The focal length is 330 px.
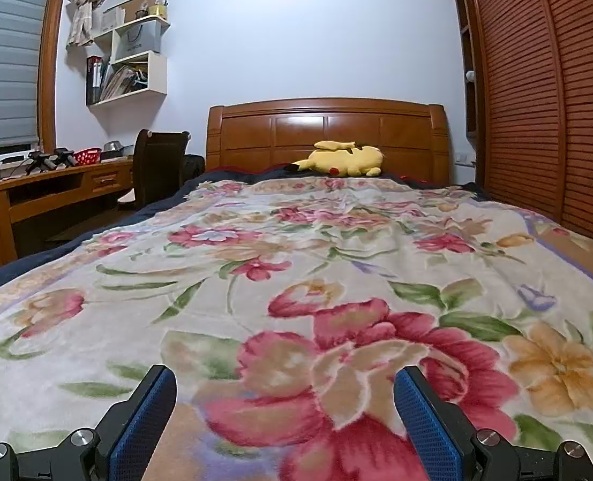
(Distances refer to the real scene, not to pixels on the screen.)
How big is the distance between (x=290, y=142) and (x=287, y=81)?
0.41m

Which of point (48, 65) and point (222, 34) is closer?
point (48, 65)

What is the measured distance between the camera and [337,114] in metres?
1.85

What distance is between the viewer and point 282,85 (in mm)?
1908

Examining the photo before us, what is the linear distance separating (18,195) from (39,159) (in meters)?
0.33

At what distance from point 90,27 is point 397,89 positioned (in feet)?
6.31

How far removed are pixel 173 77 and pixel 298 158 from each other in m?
1.02

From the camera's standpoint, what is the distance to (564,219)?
0.83 metres

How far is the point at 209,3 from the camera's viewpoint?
5.927ft

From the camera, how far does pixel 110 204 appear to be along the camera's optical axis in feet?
5.58

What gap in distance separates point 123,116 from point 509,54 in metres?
2.31

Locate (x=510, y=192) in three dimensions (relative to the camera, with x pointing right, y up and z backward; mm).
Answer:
(913, 231, -1235)

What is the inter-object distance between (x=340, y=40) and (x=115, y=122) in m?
1.59

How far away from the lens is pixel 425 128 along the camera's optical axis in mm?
1806

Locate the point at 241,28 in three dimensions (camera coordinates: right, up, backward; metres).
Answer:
(-0.330, 1.371, -1.841)

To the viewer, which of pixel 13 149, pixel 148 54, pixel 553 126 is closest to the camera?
pixel 553 126

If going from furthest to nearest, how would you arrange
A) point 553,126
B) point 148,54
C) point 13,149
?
point 148,54
point 13,149
point 553,126

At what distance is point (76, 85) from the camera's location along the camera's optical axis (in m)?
1.71

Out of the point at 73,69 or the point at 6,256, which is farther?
the point at 73,69

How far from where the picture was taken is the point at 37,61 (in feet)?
4.39

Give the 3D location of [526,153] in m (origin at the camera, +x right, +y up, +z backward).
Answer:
(0.898, 0.371, -1.074)

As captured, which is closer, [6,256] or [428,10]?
[6,256]

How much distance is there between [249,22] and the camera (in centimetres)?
182.5
